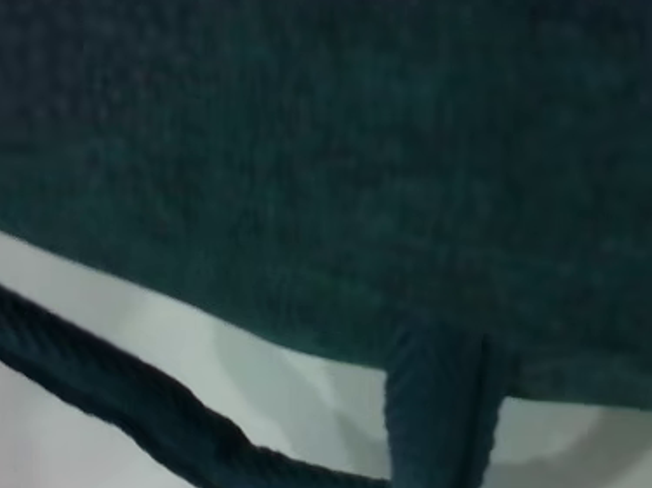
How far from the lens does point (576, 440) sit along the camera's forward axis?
26.6 centimetres

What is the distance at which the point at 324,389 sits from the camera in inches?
11.65

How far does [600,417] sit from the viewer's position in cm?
26.5

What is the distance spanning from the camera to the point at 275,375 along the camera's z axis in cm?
30.1

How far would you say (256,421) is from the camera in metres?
0.298

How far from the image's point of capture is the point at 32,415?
0.316 m

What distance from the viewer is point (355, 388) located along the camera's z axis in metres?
0.294

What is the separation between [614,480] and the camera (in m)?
0.260

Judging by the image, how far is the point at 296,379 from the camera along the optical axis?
0.299 meters
